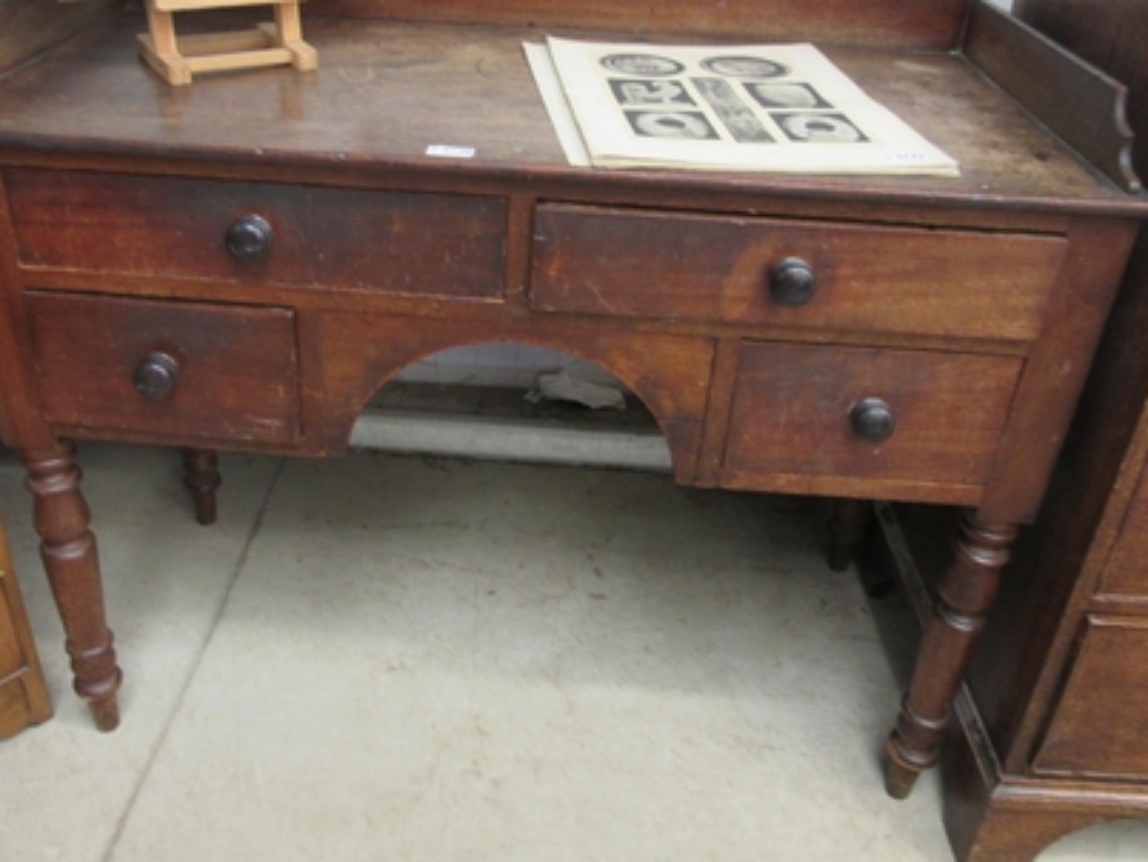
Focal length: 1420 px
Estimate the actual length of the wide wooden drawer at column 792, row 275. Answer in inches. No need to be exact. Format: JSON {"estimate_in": 18}
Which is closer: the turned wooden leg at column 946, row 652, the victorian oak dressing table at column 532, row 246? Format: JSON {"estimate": "victorian oak dressing table"}
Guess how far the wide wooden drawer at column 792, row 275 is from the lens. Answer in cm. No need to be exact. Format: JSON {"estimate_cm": 126}
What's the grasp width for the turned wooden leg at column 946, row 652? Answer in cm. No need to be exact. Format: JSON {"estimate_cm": 6}
